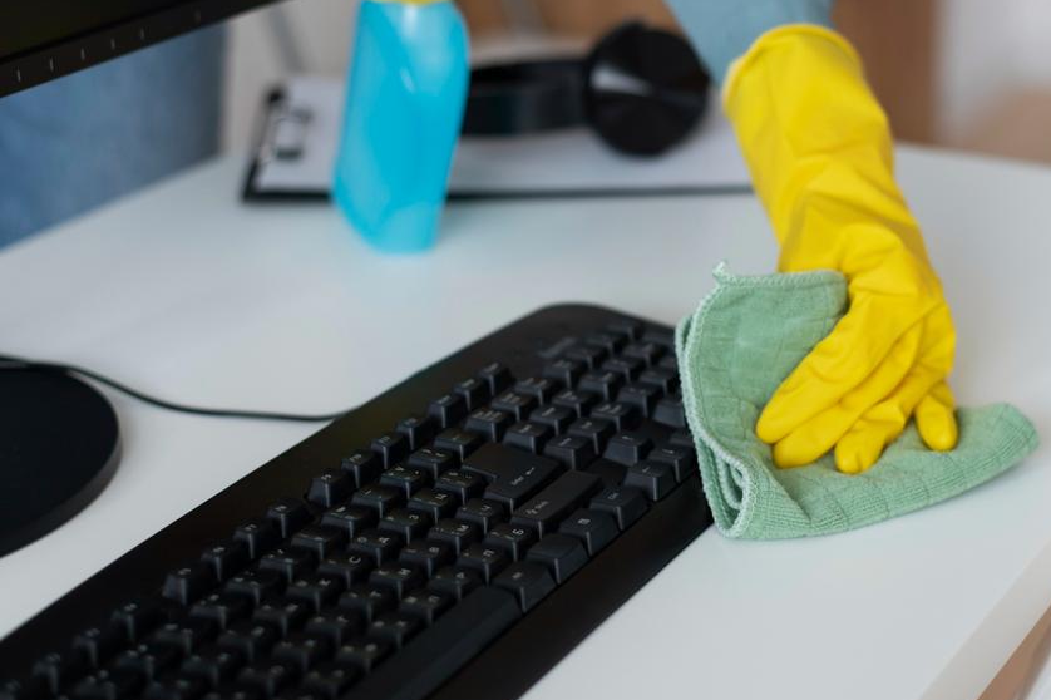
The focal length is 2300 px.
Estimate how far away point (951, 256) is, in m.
1.344
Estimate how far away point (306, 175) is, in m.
1.465
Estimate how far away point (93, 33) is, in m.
1.185
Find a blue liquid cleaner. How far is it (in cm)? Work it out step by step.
Position in the image: (401, 122)
Edge pixels: (385, 249), (415, 5)
Apparent size = √((415 - 385)² + (249 - 5)²) = 246 px
Actual size ≈ 14.4 cm
Distance = focal length × actual size / apparent size = 2300 × 14.4 / 246 = 134.6 cm
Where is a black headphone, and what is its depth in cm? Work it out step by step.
Position in the image: (596, 92)
Edge pixels: (467, 103), (707, 83)
Apparent size = √((707 - 467)² + (103 - 83)²) = 241 px
Actual size ≈ 16.0 cm
Distance = focal length × actual size / apparent size = 2300 × 16.0 / 241 = 152.7 cm
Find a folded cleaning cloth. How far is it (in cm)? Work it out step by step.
Position in the image: (748, 379)
Edge pixels: (677, 346), (953, 496)
Apparent size = √((953 - 677)² + (496 - 346)²) = 314 px
Actual size ≈ 15.1 cm
Distance = focal length × actual size / apparent size = 2300 × 15.1 / 314 = 110.6 cm
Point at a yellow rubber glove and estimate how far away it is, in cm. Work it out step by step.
Position in the image: (850, 236)
Edge pixels: (794, 25), (883, 448)
Apparent size = √((883 - 794)² + (448 - 25)²) = 432 px
Actual size ≈ 22.1 cm
Distance = focal length × actual size / apparent size = 2300 × 22.1 / 432 = 117.7 cm
